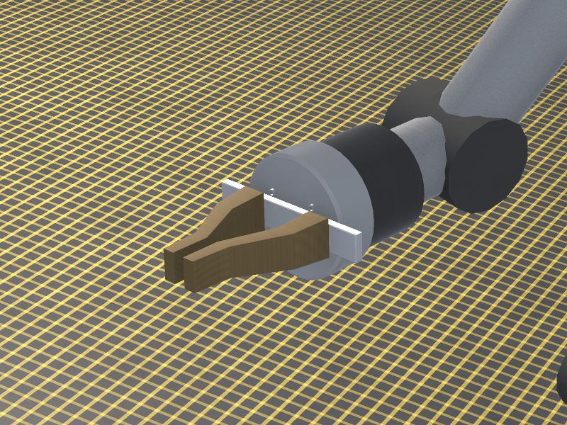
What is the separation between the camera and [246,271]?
39.58 inches

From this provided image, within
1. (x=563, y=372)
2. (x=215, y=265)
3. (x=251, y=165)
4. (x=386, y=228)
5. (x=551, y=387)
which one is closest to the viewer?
(x=215, y=265)

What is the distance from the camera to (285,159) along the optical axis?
1.038 m

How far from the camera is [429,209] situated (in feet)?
6.049

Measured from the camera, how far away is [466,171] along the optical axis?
111.2 cm

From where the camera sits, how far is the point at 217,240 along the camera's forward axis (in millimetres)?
1023

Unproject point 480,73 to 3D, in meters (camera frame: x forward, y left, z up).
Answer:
(1.105, -0.127, 0.090)

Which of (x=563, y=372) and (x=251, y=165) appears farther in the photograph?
(x=251, y=165)

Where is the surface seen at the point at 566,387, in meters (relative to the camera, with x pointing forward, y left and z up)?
(1.301, -0.215, -0.133)

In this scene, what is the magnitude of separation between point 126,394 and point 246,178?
1.516 ft

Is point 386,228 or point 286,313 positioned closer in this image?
point 386,228

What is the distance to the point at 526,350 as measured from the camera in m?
1.595

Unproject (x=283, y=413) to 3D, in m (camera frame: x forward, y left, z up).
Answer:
(1.451, 0.000, -0.170)

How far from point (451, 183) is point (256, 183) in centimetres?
13.3

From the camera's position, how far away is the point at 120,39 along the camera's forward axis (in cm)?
219.1

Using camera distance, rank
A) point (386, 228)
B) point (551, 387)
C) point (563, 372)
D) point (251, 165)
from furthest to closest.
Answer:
1. point (251, 165)
2. point (551, 387)
3. point (563, 372)
4. point (386, 228)

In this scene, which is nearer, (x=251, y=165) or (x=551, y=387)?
(x=551, y=387)

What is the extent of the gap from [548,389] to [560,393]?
0.226 metres

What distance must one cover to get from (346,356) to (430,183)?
474 millimetres

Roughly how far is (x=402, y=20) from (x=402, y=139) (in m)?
1.323

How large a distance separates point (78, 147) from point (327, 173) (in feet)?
2.930

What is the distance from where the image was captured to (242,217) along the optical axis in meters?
1.047

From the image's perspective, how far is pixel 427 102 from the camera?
1135 millimetres
